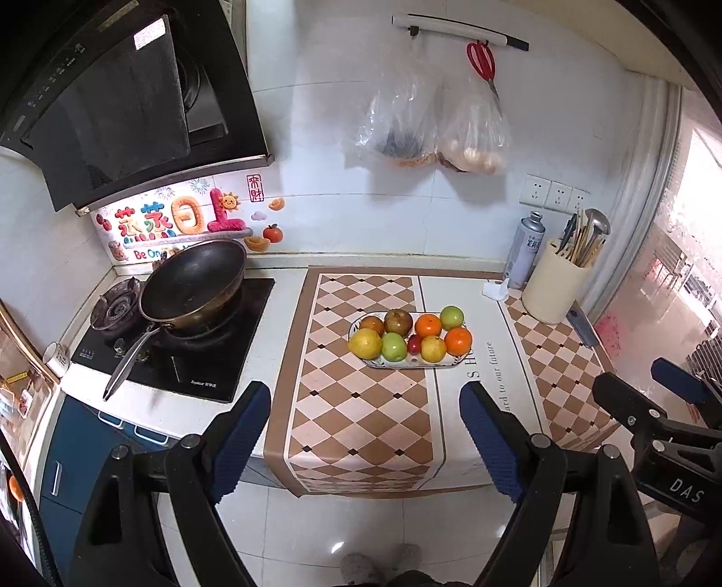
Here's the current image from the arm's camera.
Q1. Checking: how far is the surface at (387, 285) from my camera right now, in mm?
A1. ~781 millimeters

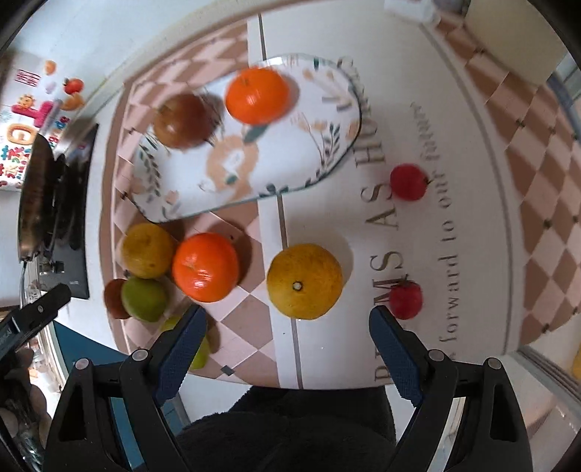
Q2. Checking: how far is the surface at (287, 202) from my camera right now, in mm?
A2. ~211 millimeters

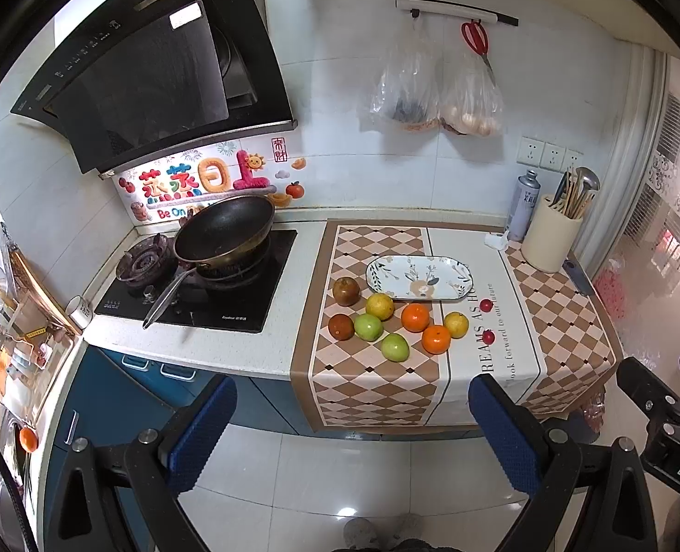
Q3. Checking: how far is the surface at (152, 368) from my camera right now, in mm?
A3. ~695 millimeters

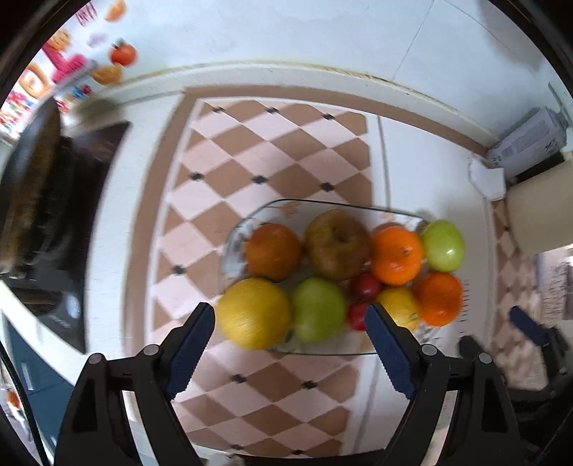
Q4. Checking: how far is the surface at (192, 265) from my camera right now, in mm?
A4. ~240 millimeters

